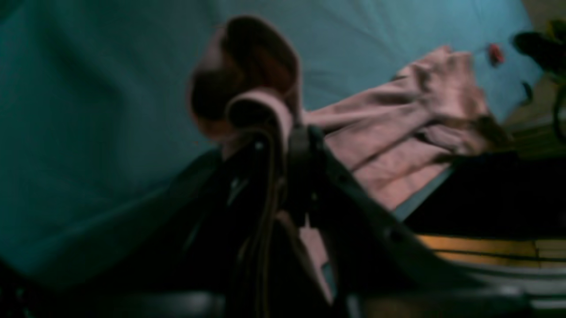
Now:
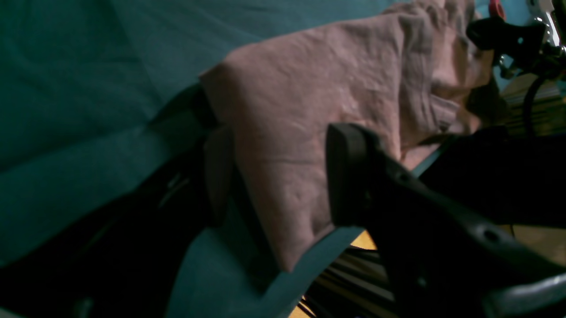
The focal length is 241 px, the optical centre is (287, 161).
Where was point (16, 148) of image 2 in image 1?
[199, 162]
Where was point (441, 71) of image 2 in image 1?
[448, 107]
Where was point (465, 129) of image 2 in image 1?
[471, 151]
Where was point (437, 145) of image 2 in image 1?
[448, 163]
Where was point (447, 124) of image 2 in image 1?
[456, 147]
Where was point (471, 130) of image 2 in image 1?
[476, 152]
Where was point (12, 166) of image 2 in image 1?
[198, 172]
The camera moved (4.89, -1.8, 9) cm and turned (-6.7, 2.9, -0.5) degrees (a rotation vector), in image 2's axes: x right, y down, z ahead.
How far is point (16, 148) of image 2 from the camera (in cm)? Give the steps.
In image 1: (199, 162)
Lens distortion: too large to triangulate
Estimated depth ≈ 12.0 cm
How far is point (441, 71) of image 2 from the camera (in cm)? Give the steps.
In image 1: (448, 107)
Lens distortion: small
Without the rotation = (448, 107) rotated by (6.7, -2.9, 0.5) degrees = (436, 80)
Parallax in y = 80 - 71 = 9 px, too small to triangulate
Estimated depth ≈ 29.6 cm
